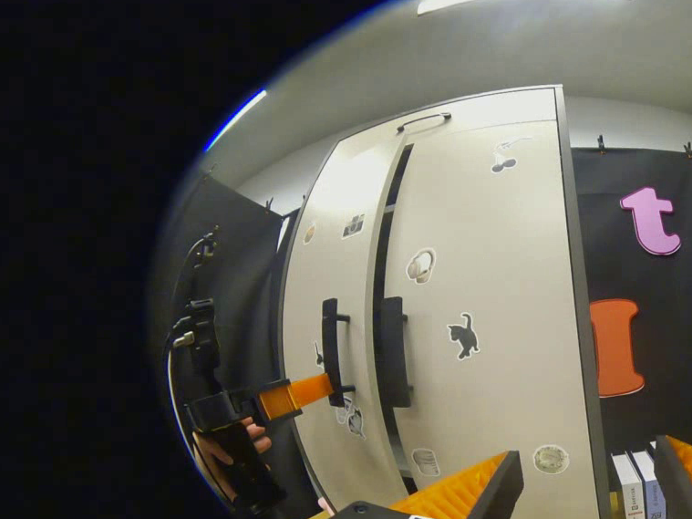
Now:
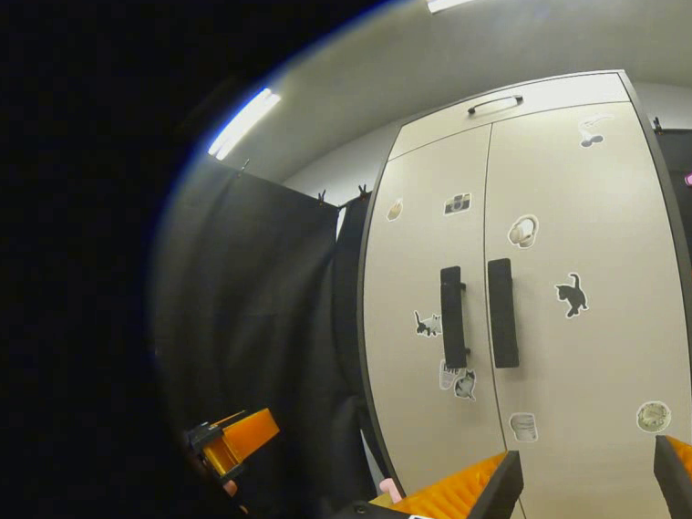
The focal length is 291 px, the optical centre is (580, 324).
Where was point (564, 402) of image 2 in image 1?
[460, 443]
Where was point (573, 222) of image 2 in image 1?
[471, 255]
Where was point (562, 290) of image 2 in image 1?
[454, 330]
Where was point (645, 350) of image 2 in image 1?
[538, 394]
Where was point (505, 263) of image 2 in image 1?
[397, 301]
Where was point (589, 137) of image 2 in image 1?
[502, 161]
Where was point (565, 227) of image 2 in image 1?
[462, 261]
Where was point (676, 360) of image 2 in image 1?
[572, 405]
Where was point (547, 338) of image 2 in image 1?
[440, 378]
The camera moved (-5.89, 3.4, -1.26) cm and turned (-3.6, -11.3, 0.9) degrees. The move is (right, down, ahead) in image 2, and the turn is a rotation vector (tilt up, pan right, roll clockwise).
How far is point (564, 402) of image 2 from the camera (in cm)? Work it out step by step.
Same point in image 1: (460, 443)
Lens distortion: too large to triangulate
Depth: about 34.6 cm
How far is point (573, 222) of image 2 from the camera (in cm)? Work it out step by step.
Same point in image 1: (471, 255)
Lens distortion: too large to triangulate
Depth: about 34.8 cm
